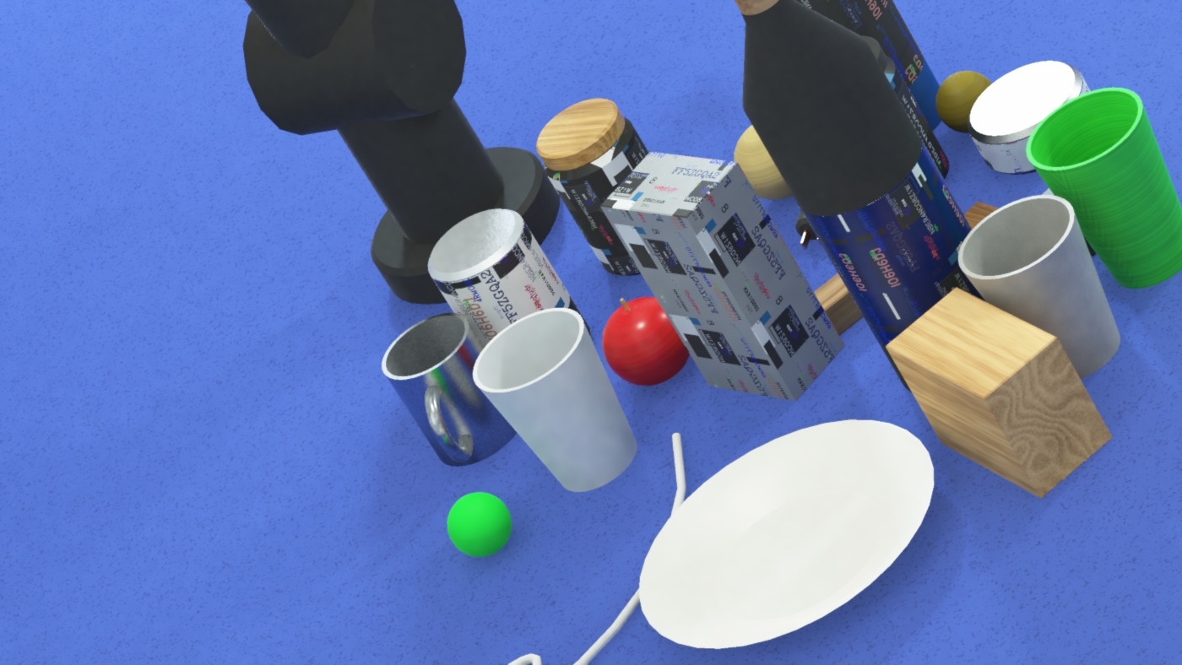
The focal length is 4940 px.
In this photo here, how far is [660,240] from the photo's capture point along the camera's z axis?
3213 millimetres

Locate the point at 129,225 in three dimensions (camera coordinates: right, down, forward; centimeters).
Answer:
(-36.4, -8.4, 389.7)

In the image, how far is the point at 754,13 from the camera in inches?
119.95

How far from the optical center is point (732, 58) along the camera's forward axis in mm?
3644

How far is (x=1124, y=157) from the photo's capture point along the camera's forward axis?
10.158ft

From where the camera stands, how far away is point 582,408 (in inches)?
127.82

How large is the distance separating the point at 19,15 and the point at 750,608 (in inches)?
56.10

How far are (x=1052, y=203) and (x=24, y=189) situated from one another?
1.20 metres

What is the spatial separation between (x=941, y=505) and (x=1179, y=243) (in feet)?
0.77

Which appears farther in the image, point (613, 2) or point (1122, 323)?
point (613, 2)

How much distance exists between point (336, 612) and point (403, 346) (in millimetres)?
198

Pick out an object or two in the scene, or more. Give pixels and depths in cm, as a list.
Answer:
- can [1020, 111]: 332.6 cm
- block [1000, 391]: 299.9 cm

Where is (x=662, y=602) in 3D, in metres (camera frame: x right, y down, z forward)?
(0.045, 0.170, 3.112)

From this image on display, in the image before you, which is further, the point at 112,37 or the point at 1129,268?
the point at 112,37

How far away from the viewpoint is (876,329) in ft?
10.38

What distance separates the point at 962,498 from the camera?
3078mm

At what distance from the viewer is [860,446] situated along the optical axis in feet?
10.32

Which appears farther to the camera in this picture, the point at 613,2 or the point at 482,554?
the point at 613,2
